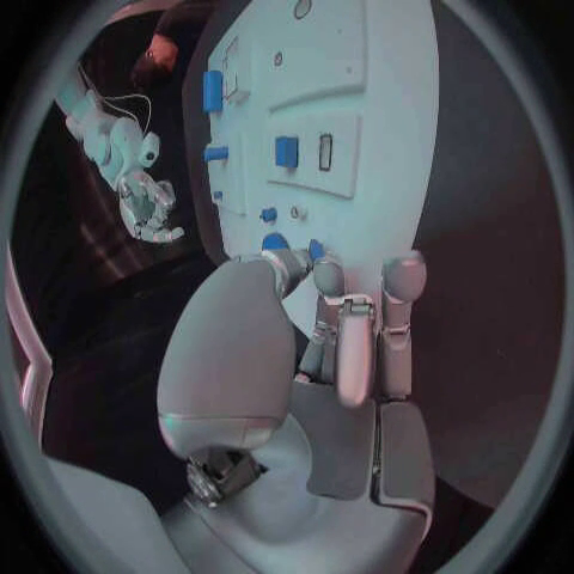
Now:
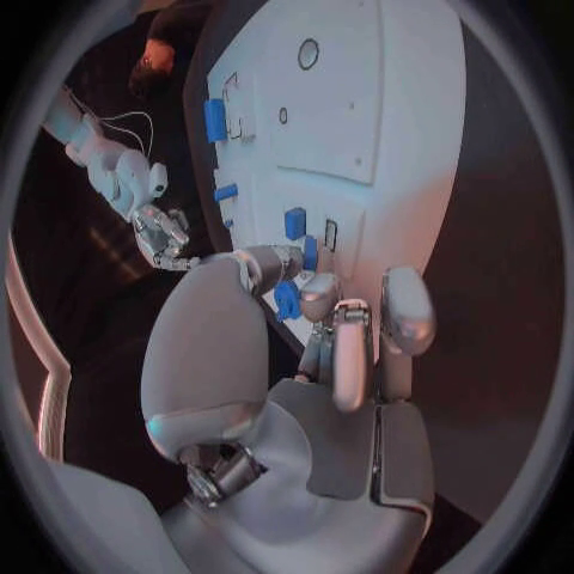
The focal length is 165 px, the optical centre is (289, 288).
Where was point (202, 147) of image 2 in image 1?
[197, 130]
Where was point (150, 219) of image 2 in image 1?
[136, 182]
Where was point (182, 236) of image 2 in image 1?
[165, 197]
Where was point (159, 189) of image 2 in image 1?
[150, 157]
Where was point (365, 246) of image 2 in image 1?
[365, 156]
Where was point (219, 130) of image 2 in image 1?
[215, 101]
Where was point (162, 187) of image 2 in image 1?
[152, 155]
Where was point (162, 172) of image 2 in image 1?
[154, 142]
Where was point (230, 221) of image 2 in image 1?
[219, 193]
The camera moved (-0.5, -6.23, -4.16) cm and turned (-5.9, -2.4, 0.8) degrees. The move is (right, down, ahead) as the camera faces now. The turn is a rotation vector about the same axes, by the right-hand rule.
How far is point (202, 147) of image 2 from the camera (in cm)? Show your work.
Match in image 1: (197, 130)
Lens distortion: too large to triangulate
Estimated depth ≈ 31.1 cm
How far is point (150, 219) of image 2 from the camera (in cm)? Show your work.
Match in image 1: (136, 182)
Lens distortion: too large to triangulate
Estimated depth ≈ 23.3 cm
